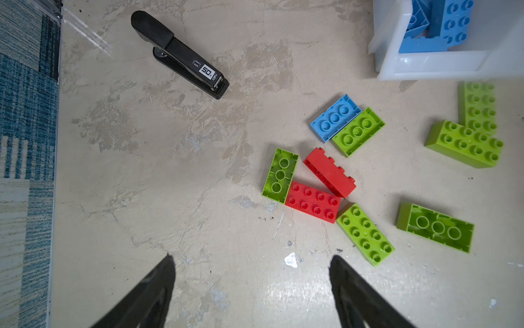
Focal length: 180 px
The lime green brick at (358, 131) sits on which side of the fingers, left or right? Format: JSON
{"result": "right"}
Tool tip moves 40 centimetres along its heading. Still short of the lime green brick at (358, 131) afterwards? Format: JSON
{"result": false}
